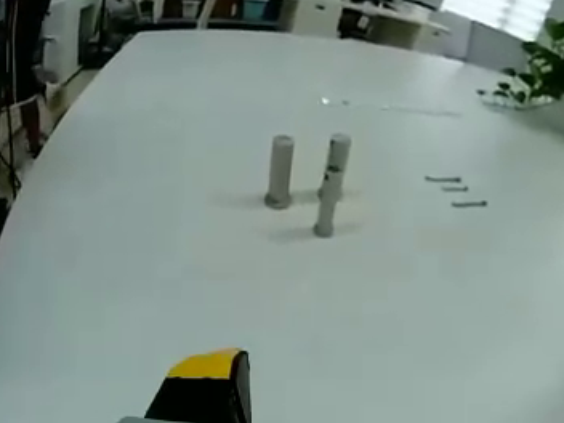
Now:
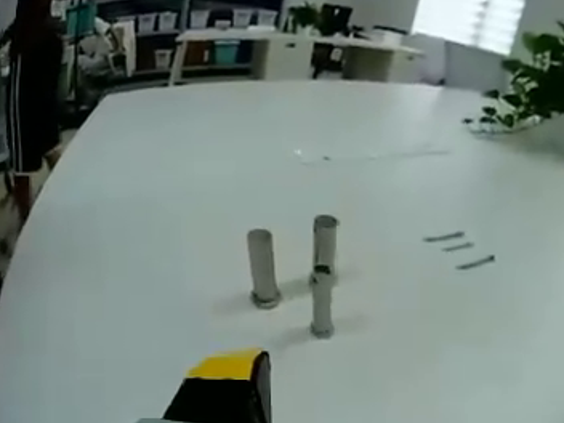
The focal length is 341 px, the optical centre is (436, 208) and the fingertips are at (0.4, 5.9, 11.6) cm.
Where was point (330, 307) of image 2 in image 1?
[333, 216]
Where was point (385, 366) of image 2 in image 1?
[375, 267]
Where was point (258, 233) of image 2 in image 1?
[283, 140]
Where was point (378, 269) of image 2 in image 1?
[381, 193]
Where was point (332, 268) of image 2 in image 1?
[341, 176]
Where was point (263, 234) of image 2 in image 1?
[287, 143]
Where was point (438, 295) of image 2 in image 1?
[430, 223]
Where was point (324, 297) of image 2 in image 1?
[329, 206]
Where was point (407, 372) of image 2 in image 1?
[394, 276]
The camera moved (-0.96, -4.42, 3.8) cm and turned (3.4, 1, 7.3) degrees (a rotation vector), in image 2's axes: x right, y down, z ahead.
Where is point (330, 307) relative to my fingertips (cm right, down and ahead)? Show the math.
In image 1: (333, 216)
Lens distortion: too large to triangulate
Depth by eye ≈ 22.6 cm
Right of the camera ≈ -7.5 cm
Down from the camera ≈ 7.0 cm
From the fingertips = (right, down, depth) - fingertips = (-7.5, 7.0, 22.6) - (0.4, 5.9, 11.6) = (-7.9, 1.1, 11.0) cm
Would the fingertips close on that exact spot? no
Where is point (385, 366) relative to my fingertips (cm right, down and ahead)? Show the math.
In image 1: (375, 267)
Lens distortion: too large to triangulate
Depth by eye ≈ 22.8 cm
Right of the camera ≈ -3.8 cm
Down from the camera ≈ 11.5 cm
From the fingertips = (right, down, depth) - fingertips = (-3.8, 11.5, 22.8) - (0.4, 5.9, 11.6) = (-4.2, 5.6, 11.2) cm
Would the fingertips close on that exact spot? no
